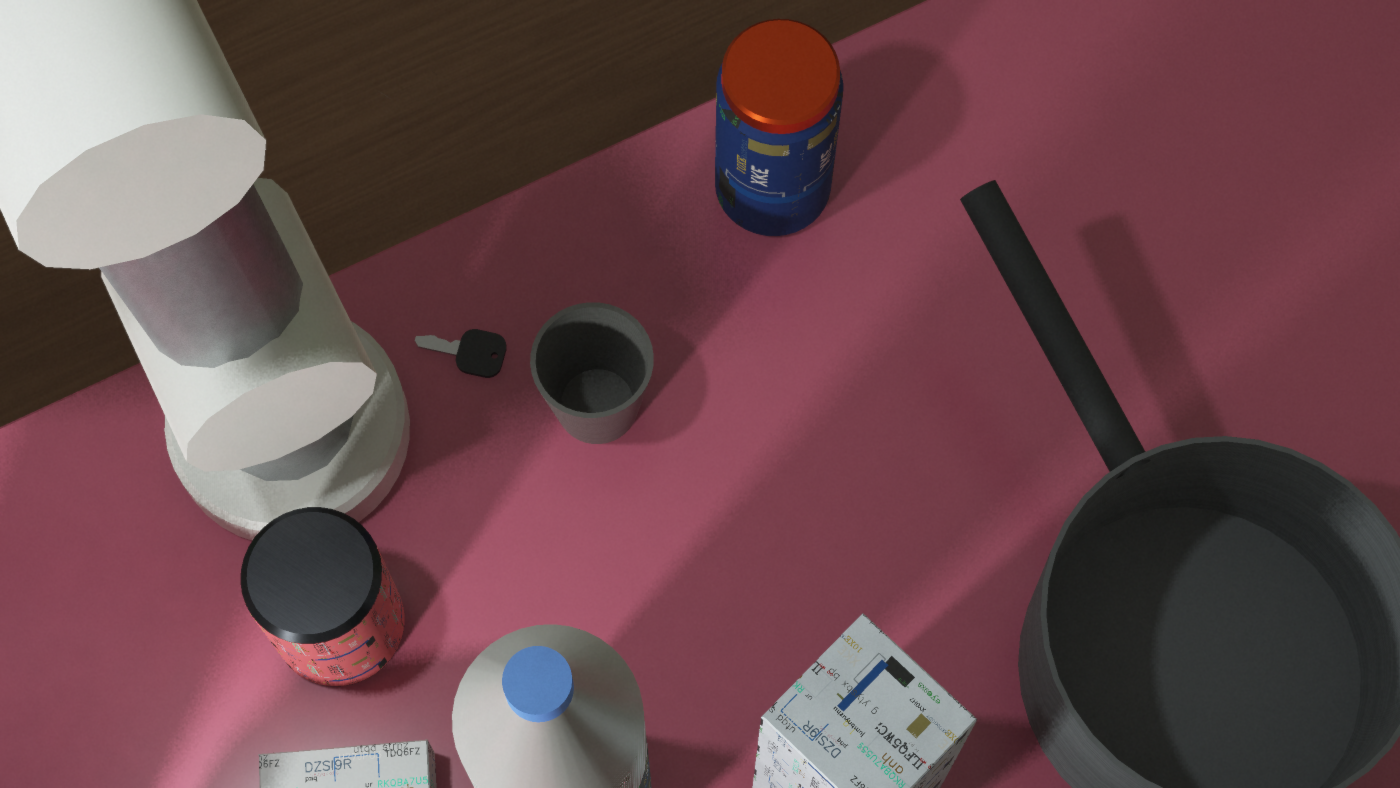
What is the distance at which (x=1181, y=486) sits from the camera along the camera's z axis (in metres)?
1.32

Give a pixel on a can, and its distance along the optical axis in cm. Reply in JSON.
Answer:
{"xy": [323, 596], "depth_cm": 123.5}

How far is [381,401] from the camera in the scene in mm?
1350

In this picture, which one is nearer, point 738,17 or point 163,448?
point 163,448

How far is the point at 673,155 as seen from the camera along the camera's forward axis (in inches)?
56.68

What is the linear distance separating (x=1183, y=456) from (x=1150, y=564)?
9.8 centimetres

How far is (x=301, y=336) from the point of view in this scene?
116.5cm

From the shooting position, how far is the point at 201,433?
1166mm

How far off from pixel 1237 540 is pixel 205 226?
652 millimetres

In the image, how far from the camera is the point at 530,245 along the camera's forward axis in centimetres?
142.0

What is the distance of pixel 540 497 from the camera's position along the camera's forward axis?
136.7cm

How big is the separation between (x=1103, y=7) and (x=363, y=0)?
93.0 centimetres

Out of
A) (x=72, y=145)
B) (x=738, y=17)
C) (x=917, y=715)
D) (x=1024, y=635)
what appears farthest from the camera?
(x=738, y=17)

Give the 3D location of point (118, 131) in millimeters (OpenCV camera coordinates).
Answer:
(-216, -98, 884)

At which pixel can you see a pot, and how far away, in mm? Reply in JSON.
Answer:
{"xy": [1200, 595], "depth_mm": 1344}

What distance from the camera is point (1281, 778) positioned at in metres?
1.31

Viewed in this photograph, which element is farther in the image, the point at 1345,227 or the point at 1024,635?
the point at 1345,227

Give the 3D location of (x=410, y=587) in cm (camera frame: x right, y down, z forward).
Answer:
(-16.4, 11.0, 135.0)

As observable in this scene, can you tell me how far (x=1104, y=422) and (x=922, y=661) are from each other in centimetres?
18.0
